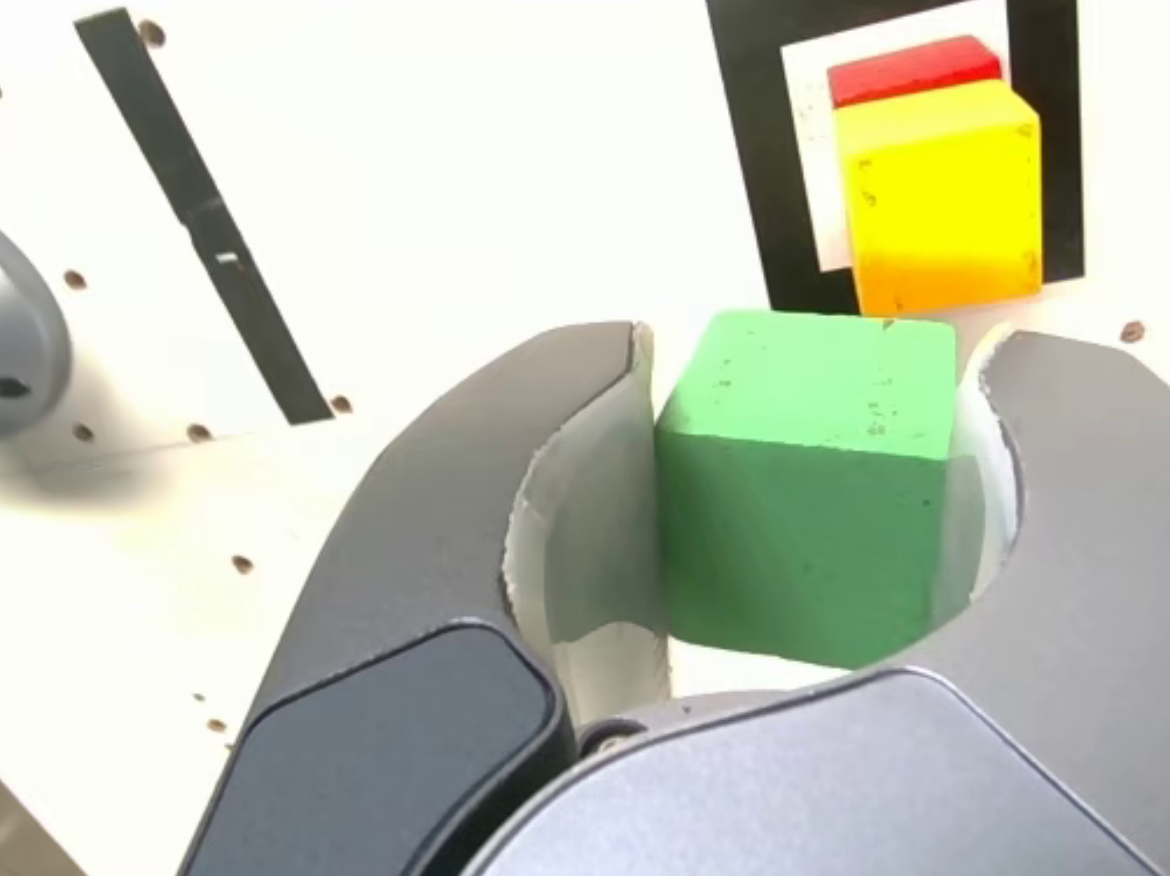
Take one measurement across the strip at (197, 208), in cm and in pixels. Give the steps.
Physical size ~ 14.8 cm
Edges: (100, 15), (305, 422)
Size in pixels = sqrt((305 - 100)**2 + (422 - 15)**2) = 456 px
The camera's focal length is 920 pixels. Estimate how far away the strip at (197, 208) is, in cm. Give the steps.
Depth = focal length * physical size / size in pixels = 920 * 14.8 / 456 = 29.9 cm
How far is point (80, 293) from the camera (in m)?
0.33
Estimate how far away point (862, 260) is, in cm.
20.6
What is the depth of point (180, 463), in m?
0.37
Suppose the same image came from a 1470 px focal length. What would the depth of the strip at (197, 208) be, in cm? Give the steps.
Depth = focal length * physical size / size in pixels = 1470 * 14.8 / 456 = 47.7 cm
